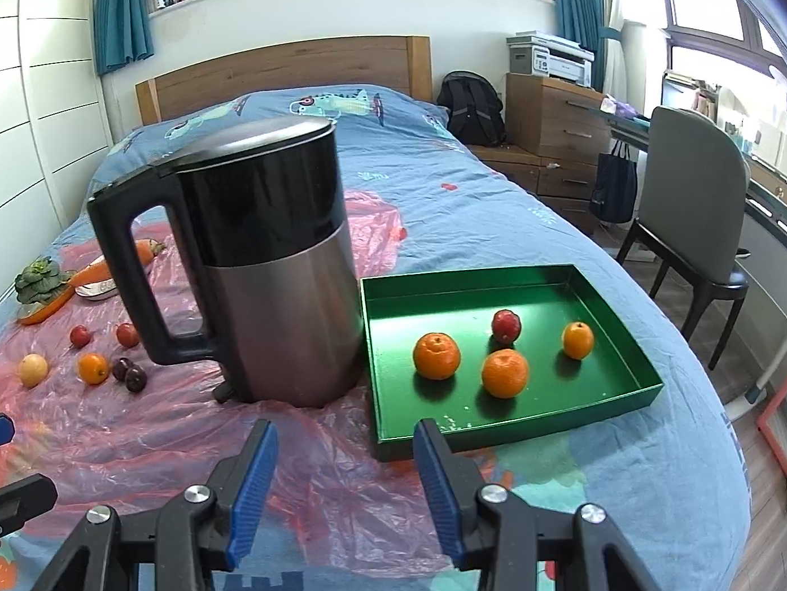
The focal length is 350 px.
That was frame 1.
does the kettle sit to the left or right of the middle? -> left
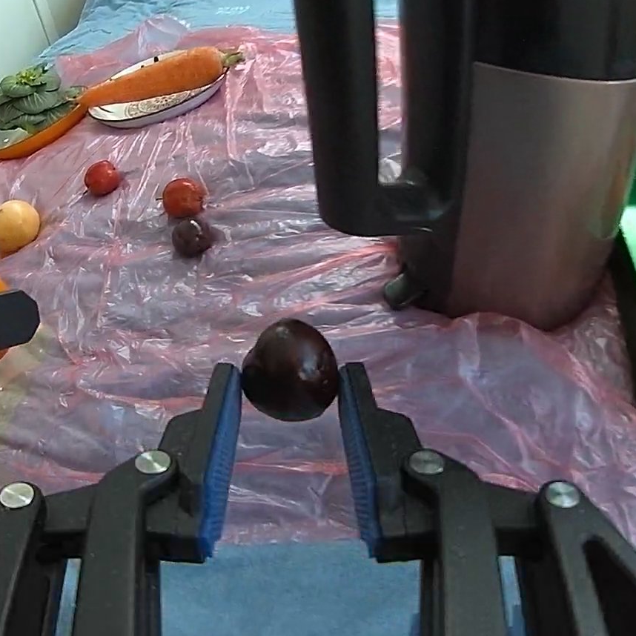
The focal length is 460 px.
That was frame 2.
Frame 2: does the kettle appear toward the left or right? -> right
